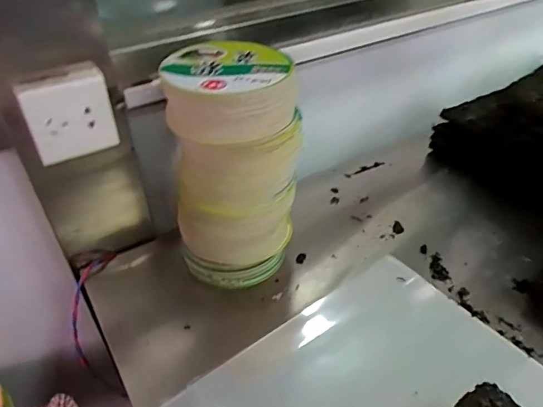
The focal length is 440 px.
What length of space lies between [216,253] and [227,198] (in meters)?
0.088

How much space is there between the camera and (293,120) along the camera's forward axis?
1.584 feet

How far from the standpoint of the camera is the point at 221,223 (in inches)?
20.03

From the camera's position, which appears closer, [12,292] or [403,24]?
[12,292]

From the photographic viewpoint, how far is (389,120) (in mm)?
887

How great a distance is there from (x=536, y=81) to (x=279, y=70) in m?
0.491

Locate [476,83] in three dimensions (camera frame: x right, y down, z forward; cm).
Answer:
(46.7, -27.4, 100.1)

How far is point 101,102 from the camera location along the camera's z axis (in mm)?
495

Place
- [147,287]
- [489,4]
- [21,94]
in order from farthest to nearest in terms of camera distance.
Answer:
[489,4], [147,287], [21,94]

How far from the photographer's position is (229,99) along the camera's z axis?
0.423 m

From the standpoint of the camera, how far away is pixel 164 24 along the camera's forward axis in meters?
0.572

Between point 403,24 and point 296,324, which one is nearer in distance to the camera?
point 296,324

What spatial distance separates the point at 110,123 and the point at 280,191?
0.215 metres

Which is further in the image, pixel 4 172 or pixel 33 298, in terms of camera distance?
pixel 33 298

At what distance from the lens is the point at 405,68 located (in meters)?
0.805

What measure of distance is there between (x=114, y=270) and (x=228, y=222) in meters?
0.231

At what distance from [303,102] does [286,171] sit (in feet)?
0.741

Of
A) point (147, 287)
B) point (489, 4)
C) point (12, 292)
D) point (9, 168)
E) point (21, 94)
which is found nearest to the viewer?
point (21, 94)

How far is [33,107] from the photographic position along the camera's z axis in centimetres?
46.0

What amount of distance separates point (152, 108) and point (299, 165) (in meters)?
0.320

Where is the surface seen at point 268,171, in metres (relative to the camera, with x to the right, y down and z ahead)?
(-0.003, -0.035, 0.482)

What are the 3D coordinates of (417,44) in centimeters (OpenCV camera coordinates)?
(25.9, -28.2, 78.1)

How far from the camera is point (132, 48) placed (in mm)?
509
